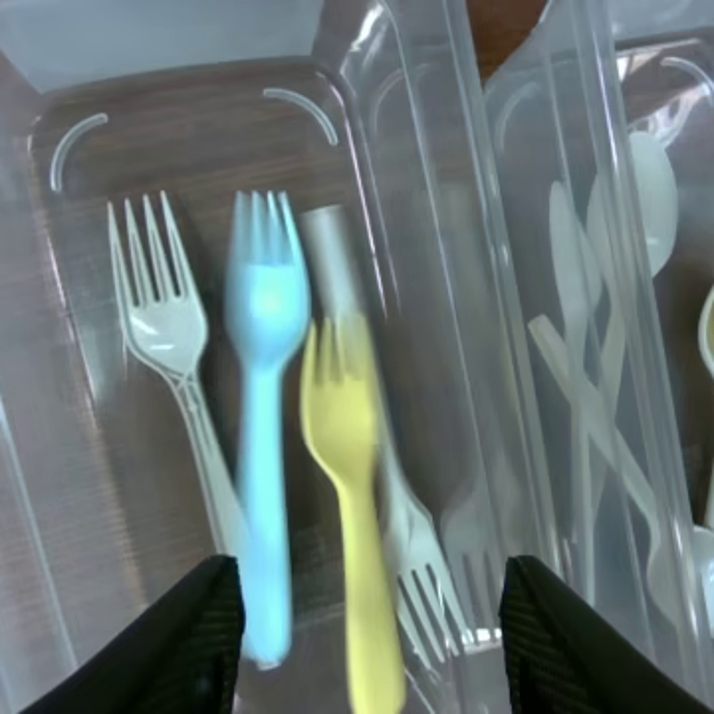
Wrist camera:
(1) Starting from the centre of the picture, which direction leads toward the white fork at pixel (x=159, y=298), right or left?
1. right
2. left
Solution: 2
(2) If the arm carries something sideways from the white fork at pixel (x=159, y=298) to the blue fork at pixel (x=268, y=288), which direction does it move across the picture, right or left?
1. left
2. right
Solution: 2
